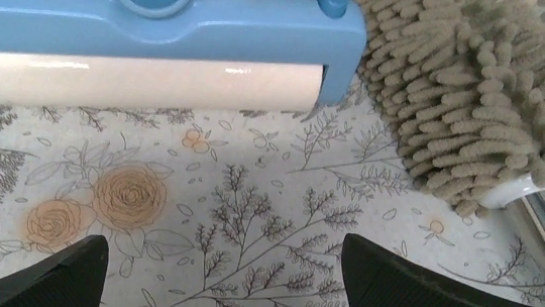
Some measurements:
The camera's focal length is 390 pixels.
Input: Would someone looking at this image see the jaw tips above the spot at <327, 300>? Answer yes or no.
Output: Yes
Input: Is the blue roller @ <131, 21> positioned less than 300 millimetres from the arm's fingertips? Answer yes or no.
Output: Yes
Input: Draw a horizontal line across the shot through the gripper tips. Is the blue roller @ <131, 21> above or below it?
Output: Above
